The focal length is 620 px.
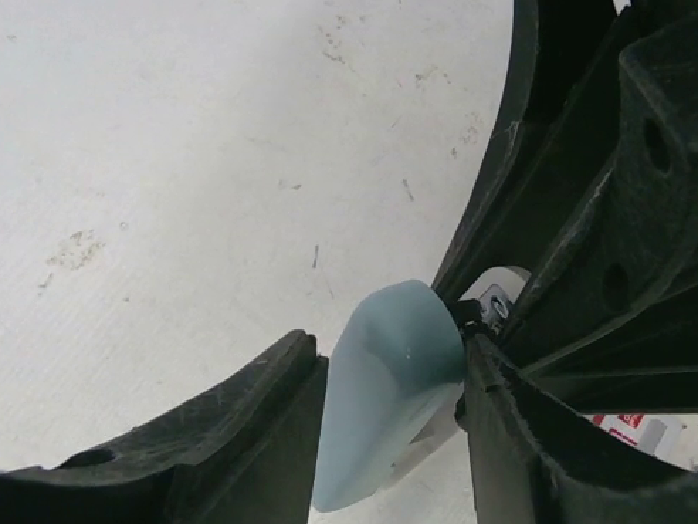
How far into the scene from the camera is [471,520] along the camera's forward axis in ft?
0.949

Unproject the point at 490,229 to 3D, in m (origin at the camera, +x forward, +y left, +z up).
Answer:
(0.162, -0.038, 0.009)

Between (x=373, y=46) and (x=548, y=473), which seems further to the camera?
(x=373, y=46)

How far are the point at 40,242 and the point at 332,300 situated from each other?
15.6 centimetres

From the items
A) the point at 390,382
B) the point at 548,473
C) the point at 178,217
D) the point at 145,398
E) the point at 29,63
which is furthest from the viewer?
the point at 29,63

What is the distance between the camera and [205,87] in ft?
1.150

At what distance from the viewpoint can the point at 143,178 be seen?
0.341 metres

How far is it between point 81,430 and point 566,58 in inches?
11.22

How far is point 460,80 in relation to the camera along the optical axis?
342 millimetres

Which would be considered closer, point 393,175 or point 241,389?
point 241,389

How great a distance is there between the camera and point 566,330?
12.1cm

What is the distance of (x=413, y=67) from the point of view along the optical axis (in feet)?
1.133

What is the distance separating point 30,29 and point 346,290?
0.771 ft

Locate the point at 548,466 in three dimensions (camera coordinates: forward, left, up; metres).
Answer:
(0.068, -0.023, -0.024)

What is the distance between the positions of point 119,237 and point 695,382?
0.934 ft

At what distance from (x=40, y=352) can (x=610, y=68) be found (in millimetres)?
300

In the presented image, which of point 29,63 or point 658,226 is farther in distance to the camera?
point 29,63

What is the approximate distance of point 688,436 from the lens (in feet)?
0.951

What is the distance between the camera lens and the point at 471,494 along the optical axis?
0.292 meters

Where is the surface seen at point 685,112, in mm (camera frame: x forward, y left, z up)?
(69, -40, 18)

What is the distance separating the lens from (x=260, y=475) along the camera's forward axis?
89mm

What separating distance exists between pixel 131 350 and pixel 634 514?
12.19 inches

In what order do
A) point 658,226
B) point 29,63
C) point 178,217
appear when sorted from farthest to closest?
point 29,63
point 178,217
point 658,226
